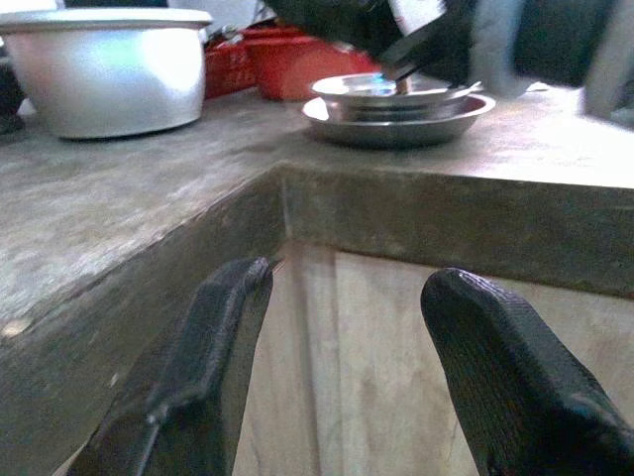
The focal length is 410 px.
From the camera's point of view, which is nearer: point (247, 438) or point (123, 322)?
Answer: Point (123, 322)
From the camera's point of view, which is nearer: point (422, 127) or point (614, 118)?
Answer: Point (614, 118)
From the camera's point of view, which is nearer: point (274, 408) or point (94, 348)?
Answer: Point (94, 348)
